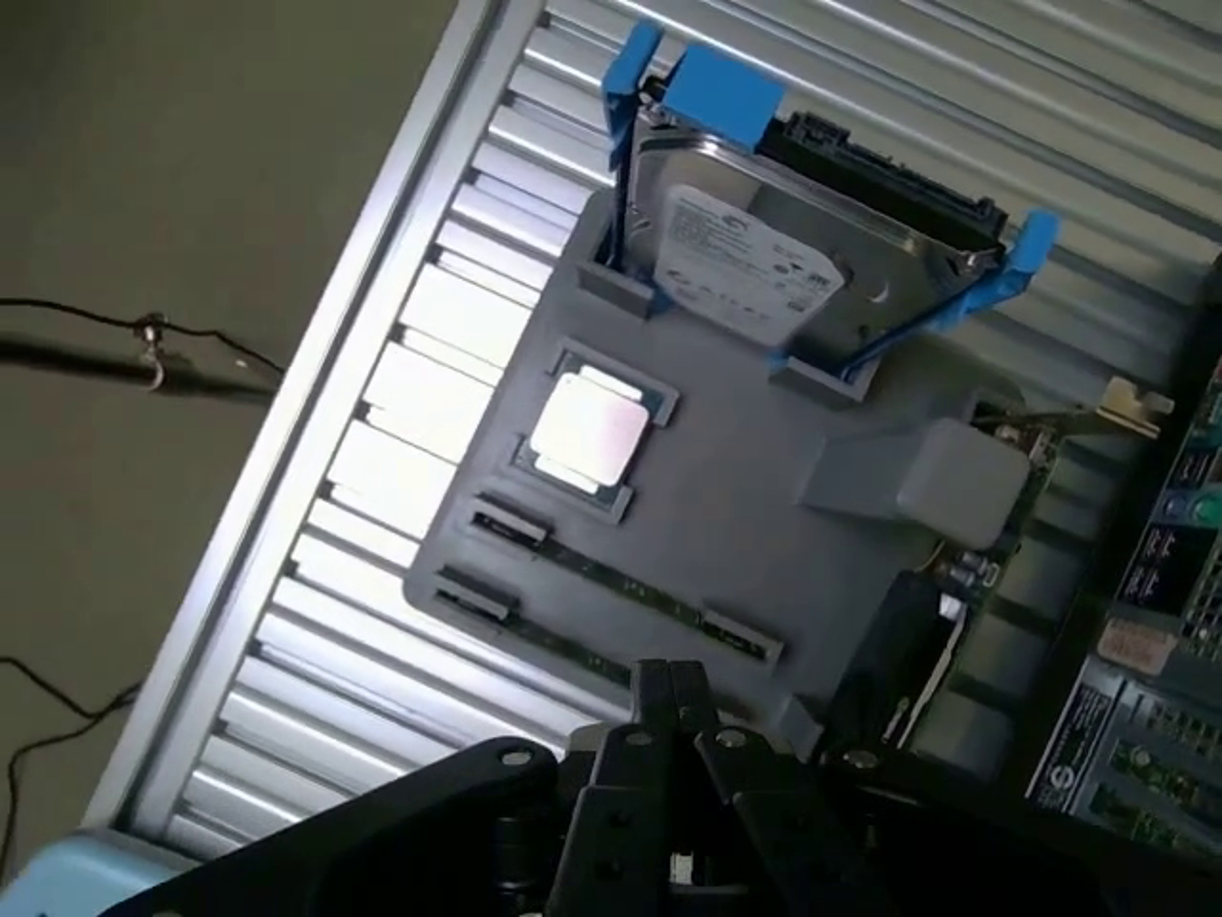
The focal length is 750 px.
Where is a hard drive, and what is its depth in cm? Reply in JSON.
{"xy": [757, 249], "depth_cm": 23.4}
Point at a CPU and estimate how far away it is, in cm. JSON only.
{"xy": [587, 432], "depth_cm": 32.2}
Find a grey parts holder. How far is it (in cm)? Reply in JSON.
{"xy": [764, 553], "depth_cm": 33.4}
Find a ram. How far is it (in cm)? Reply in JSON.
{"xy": [615, 581], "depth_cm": 33.2}
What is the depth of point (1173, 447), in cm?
32.5
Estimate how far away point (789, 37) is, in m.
0.350
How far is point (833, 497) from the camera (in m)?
0.284
